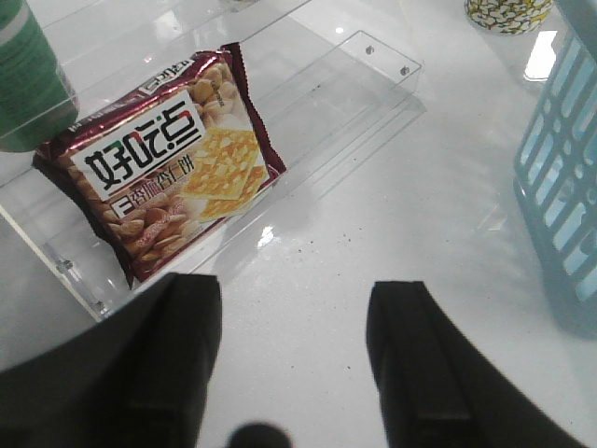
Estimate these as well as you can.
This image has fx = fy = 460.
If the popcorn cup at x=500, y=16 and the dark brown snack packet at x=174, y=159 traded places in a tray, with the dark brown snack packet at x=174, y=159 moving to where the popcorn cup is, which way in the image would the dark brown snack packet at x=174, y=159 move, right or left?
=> Right.
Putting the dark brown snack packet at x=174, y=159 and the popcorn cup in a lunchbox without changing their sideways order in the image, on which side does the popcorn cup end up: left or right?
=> Right.
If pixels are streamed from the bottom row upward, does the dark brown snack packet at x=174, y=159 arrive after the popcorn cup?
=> No.
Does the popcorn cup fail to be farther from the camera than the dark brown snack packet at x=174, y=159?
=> No.
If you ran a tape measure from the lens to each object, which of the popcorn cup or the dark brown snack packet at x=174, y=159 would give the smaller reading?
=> The dark brown snack packet.
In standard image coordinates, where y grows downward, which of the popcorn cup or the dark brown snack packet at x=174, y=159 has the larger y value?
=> The dark brown snack packet.
